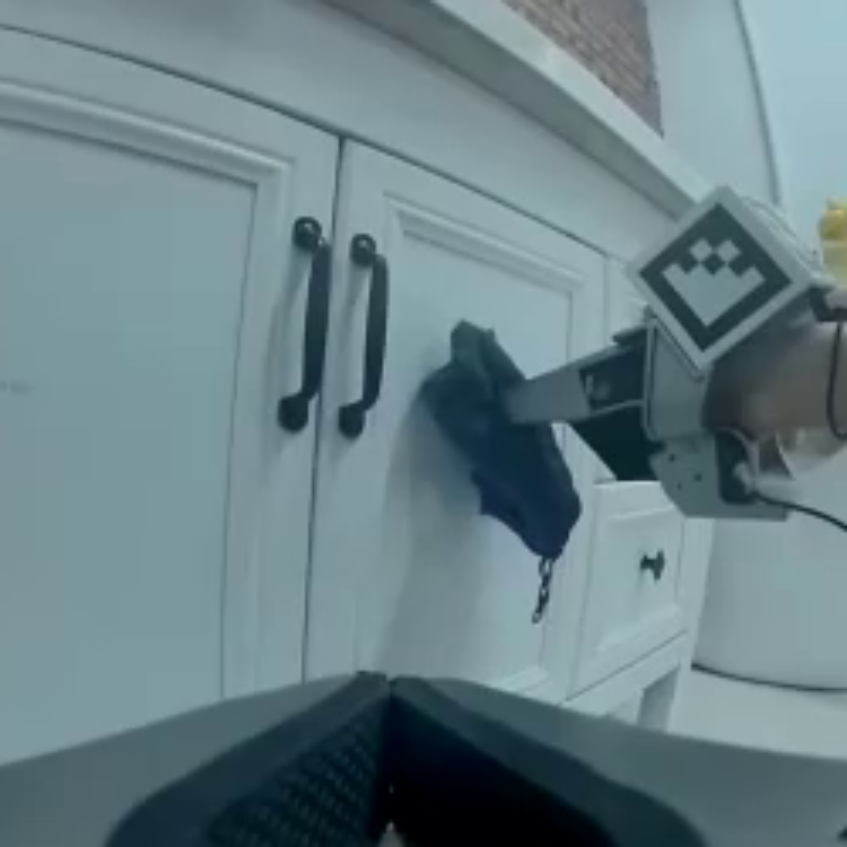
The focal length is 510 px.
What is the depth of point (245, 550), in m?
0.283
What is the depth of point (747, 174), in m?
1.423
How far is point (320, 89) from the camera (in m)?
0.295
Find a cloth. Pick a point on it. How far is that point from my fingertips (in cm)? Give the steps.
Where the fingertips would meet: at (416, 651), depth ~ 11.0 cm
Cloth: at (499, 452), depth ~ 33.1 cm
Ahead = object depth - fingertip depth = 33.1 - 11.0 = 22.1 cm
Right of the fingertips ~ 7.0 cm
Down from the fingertips ~ -3.0 cm
Straight-line distance = sqrt(ahead**2 + right**2 + down**2) = sqrt(22.1**2 + 7.0**2 + (-3.0)**2) = 23.4 cm
